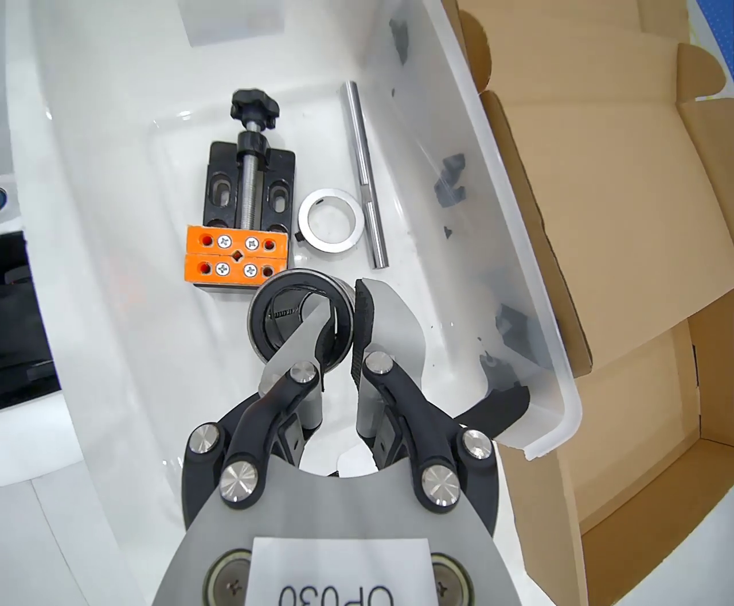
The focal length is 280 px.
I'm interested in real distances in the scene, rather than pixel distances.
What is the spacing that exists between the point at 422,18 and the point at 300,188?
0.130 meters

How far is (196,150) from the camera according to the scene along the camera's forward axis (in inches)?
7.93

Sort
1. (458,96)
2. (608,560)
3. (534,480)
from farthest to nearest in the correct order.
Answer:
1. (608,560)
2. (534,480)
3. (458,96)

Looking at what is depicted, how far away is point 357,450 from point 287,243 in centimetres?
16.5

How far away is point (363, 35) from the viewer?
0.616 ft

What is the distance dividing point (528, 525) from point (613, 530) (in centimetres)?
13.1

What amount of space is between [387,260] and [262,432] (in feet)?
0.552

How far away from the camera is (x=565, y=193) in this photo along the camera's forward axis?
8.35 inches

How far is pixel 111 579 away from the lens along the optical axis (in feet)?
0.620

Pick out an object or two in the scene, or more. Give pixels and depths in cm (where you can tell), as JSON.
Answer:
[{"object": "bearing", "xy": [258, 321]}, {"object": "clear plastic bin", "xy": [516, 258]}, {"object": "vise", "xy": [246, 212], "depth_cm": 18.8}, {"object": "polished metal collar", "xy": [355, 226], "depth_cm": 21.6}, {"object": "slim steel rod", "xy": [362, 171], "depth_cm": 22.1}]

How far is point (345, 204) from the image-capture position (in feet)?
0.718

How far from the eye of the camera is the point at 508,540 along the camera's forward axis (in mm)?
242

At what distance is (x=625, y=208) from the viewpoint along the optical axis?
0.734 ft

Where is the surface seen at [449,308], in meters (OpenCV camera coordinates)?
(0.079, 0.008, 0.222)

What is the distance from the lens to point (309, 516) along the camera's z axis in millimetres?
55

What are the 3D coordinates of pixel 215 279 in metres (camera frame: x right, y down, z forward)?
(-0.083, -0.012, 0.170)

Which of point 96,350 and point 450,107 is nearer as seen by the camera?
point 450,107

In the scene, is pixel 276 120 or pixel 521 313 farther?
pixel 276 120
